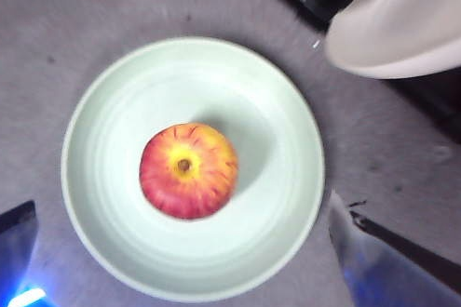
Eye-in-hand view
**Could the robot's hand less easily wrap fully around the plate at (216, 83) than around the apple?**
Yes.

**When grasped by the same hand, would the apple stick out less far from the fingers than the plate at (216, 83)?**
Yes.

